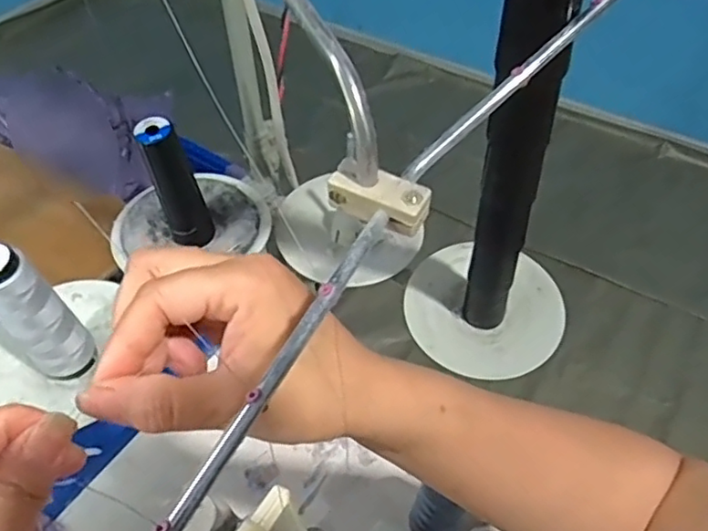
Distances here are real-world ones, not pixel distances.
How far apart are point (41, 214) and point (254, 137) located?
659mm

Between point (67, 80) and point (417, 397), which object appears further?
point (67, 80)

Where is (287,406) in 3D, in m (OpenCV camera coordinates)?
(-0.026, 0.056, 0.249)

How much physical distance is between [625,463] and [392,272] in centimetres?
23.4

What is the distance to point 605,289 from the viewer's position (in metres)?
1.88

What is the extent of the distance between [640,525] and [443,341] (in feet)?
0.64

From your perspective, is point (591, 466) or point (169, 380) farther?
point (591, 466)

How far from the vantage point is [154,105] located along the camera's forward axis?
1944 mm

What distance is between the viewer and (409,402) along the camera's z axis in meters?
0.28

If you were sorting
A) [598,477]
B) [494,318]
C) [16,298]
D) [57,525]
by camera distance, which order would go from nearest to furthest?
1. [598,477]
2. [16,298]
3. [494,318]
4. [57,525]

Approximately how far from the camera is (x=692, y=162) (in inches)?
99.11

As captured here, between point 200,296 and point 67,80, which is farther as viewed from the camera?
point 67,80

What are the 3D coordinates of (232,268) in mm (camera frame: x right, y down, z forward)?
(-48, 2, 248)

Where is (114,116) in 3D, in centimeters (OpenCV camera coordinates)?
(-65.1, -40.3, 174.6)

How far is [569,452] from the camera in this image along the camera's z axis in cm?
32.1

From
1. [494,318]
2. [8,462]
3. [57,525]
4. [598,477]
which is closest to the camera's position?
[8,462]

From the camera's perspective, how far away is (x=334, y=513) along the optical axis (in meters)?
0.72

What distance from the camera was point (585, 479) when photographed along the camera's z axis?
0.32 m

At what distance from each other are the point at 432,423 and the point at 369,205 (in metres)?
0.10

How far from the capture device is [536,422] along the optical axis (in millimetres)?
322

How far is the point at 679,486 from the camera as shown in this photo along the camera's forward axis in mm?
331

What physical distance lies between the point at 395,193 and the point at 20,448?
16.2cm

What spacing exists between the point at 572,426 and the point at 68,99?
1755mm
